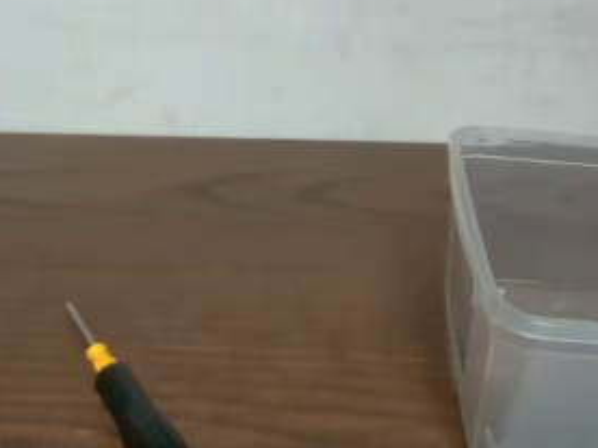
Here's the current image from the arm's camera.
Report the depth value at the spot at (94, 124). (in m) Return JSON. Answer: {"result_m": 0.60}
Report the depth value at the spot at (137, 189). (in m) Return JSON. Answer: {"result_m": 0.53}
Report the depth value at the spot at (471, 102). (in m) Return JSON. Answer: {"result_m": 0.60}
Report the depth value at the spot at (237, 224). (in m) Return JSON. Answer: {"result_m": 0.49}
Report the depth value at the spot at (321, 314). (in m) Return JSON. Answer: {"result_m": 0.40}
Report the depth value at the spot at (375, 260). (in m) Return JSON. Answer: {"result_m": 0.45}
